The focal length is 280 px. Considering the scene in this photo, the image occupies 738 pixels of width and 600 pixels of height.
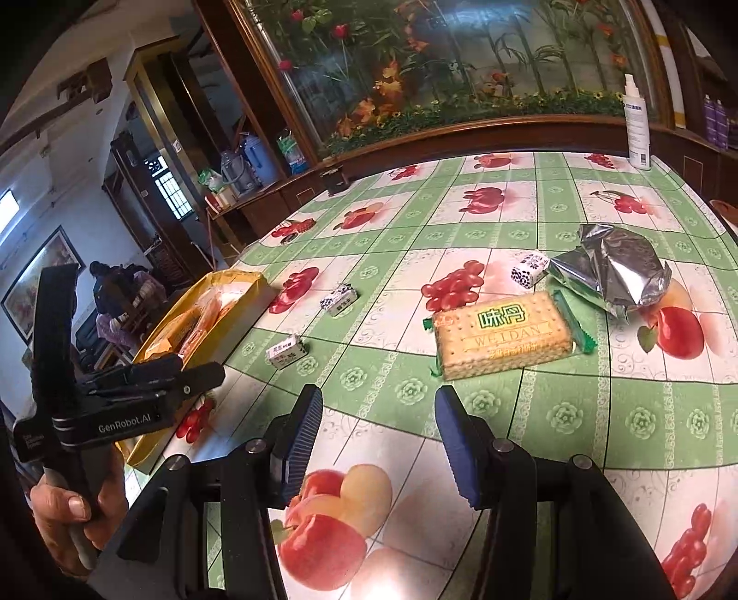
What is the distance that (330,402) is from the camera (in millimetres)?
204

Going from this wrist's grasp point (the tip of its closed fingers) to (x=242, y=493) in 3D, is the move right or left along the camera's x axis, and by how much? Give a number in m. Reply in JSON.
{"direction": "left", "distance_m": 0.035}

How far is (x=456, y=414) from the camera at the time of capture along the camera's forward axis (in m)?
0.09

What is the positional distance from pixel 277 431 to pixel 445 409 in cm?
6.1

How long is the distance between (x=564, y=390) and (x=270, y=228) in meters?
1.85

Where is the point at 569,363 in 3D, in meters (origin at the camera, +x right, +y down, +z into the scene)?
(0.124, 0.029, 0.150)

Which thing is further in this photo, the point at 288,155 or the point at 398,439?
the point at 288,155

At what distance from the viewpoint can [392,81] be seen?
93.0cm

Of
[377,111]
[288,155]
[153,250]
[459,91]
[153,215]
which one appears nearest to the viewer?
[459,91]

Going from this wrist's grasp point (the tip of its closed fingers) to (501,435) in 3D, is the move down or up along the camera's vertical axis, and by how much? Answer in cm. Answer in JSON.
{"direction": "down", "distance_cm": 3.0}

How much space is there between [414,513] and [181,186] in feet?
9.02

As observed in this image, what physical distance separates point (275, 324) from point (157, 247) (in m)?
4.45

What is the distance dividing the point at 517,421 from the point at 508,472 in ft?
0.30

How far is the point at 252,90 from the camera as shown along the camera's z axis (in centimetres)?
116.3

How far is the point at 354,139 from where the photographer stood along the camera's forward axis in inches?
48.93

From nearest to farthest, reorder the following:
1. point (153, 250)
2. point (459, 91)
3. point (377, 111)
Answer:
1. point (459, 91)
2. point (377, 111)
3. point (153, 250)

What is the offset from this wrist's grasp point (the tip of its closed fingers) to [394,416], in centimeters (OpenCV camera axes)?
(1.0, 2.7, 4.7)

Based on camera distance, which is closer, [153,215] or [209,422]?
[209,422]

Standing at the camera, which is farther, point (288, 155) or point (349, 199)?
point (288, 155)

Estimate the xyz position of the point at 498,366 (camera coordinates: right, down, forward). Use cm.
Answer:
(7.5, 3.0, 16.2)

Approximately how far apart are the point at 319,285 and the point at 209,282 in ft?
0.79

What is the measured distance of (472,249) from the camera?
10.79 inches

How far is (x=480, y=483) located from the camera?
6.4 centimetres

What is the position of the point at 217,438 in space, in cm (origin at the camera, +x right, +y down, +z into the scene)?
(-14.7, 11.1, 21.5)

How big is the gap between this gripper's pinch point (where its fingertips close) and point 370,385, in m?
0.07

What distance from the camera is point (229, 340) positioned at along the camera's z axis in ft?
0.98

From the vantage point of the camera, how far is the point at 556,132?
77.7cm
